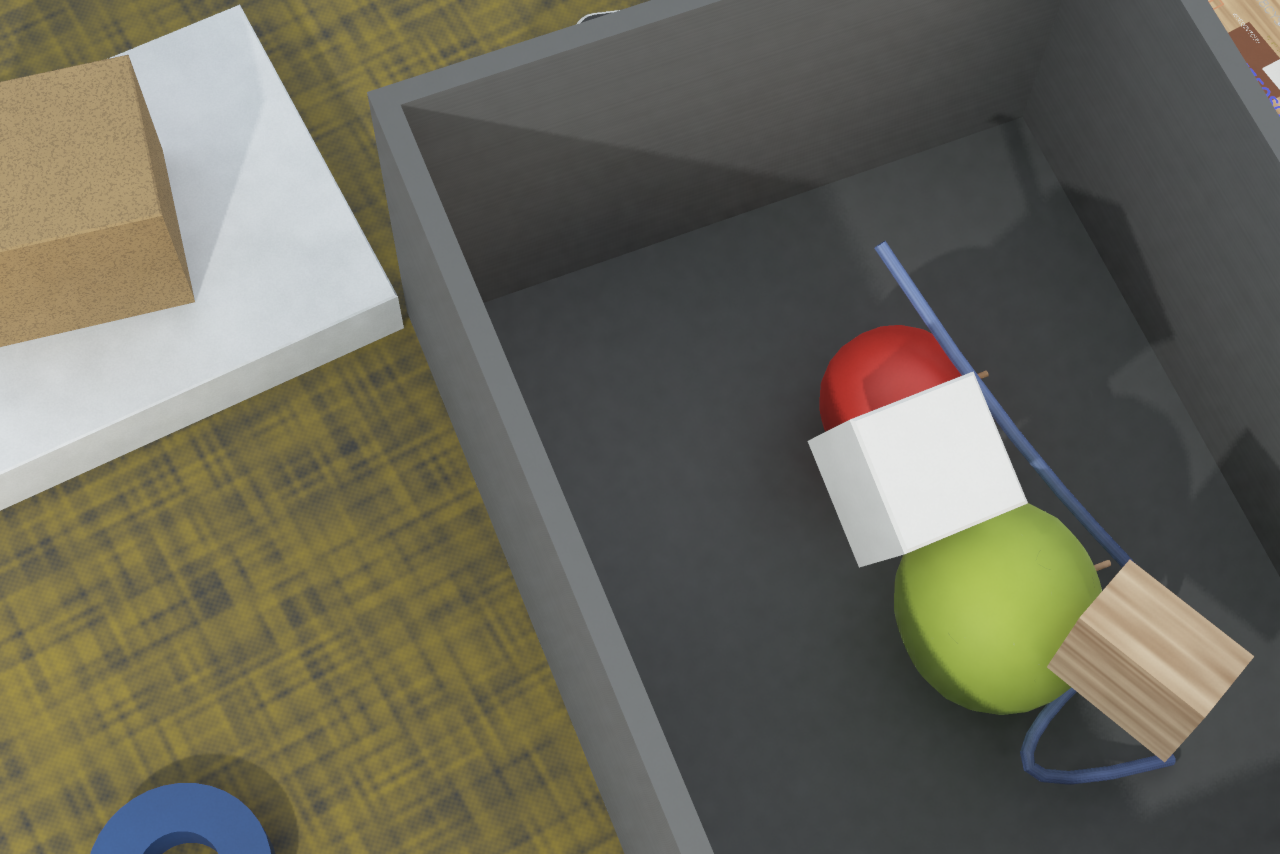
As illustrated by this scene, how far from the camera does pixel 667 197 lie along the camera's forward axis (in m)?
0.875

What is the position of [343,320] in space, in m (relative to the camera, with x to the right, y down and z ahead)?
(-0.123, -0.044, 0.860)

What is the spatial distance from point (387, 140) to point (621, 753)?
0.229 meters

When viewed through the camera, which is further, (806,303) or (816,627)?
(806,303)

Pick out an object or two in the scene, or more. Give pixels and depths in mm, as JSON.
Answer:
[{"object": "cube", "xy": [917, 470], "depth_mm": 722}]

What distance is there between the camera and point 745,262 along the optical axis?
0.905 metres

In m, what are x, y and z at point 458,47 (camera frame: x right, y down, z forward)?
(-0.083, -0.174, 0.952)

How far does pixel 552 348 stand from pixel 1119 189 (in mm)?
247

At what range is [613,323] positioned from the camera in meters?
0.892

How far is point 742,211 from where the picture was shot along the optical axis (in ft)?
2.996

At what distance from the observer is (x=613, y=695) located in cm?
65.6

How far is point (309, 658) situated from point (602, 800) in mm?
131

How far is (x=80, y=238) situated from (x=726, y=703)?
0.309m

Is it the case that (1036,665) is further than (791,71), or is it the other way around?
(791,71)

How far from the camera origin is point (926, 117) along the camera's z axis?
90.3 centimetres

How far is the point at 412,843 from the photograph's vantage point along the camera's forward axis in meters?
0.801

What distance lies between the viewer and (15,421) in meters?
0.838
